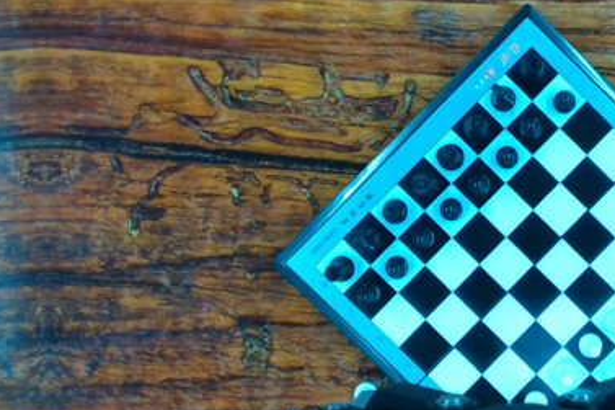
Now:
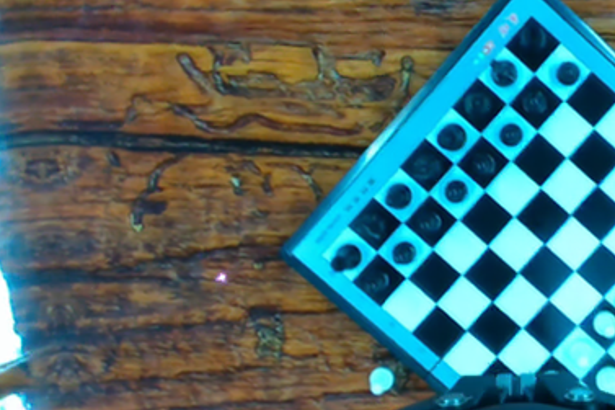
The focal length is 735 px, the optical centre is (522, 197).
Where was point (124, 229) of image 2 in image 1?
[121, 234]
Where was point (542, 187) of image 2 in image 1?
[534, 209]
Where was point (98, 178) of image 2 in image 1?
[99, 183]
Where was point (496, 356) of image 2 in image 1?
[481, 374]
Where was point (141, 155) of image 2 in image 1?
[143, 163]
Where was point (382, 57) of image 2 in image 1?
[386, 80]
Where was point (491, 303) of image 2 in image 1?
[480, 320]
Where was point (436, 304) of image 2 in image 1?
[425, 319]
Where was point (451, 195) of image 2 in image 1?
[446, 212]
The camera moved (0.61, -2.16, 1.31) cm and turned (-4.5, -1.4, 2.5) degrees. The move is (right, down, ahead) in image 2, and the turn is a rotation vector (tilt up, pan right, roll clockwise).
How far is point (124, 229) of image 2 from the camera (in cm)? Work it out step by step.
In image 1: (121, 234)
Lens distortion: small
Corrected for the turn = (121, 234) rotated by (4.5, 1.4, -2.5) degrees = (145, 193)
Parallax in y = 193 − 229 = -36 px
Pixels from centre = 193 − 197 = -4 px
Depth = (focal length × move down − pixels from centre × move ahead) / parallax = (735 × (-2.16) − (-4) × 1.31) / (-36) = (-1587.6 − (-5.24)) / (-36) = -1582.36 / (-36) = 44.0 cm
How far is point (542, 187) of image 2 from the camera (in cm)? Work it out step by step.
In image 1: (534, 209)
Lens distortion: small
Corrected for the turn = (534, 209) rotated by (4.5, 1.4, -2.5) degrees = (551, 150)
Parallax in y = 150 − 187 = -37 px
Pixels from centre = 150 − 197 = -47 px
Depth = (focal length × move down − pixels from centre × move ahead) / parallax = (735 × (-2.16) − (-47) × 1.31) / (-37) = (-1587.6 − (-61.57)) / (-37) = -1526.03 / (-37) = 41.2 cm
